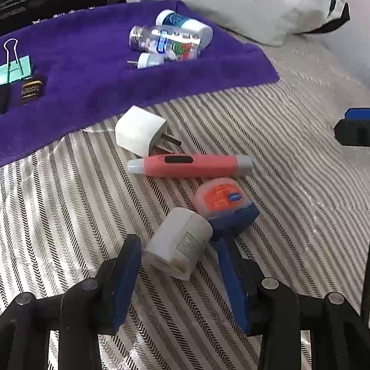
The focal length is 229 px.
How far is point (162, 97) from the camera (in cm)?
19.4
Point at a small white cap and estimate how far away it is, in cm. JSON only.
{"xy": [147, 60], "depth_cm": 19.4}
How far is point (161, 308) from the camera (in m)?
0.116
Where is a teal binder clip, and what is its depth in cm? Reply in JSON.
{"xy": [14, 68], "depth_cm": 18.4}
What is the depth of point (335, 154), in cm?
20.2
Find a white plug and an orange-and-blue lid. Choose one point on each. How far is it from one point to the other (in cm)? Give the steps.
White plug: pixel (140, 134), depth ≈ 14.9 cm
Orange-and-blue lid: pixel (218, 197), depth ≈ 13.7 cm
Difference across the image ≈ 6.5 cm
Depth difference = 14.9 − 13.7 = 1.2 cm
Total distance = √(difference across the image² + depth difference²) = √(6.5² + 1.2²) = 6.6 cm
